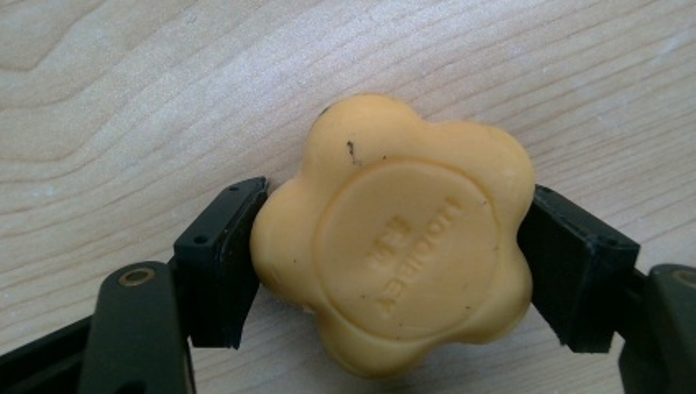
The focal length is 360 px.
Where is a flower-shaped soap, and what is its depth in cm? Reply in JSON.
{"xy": [384, 248], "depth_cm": 6.4}
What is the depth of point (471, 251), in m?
0.06
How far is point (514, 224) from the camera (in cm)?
6.5
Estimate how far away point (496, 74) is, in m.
0.10
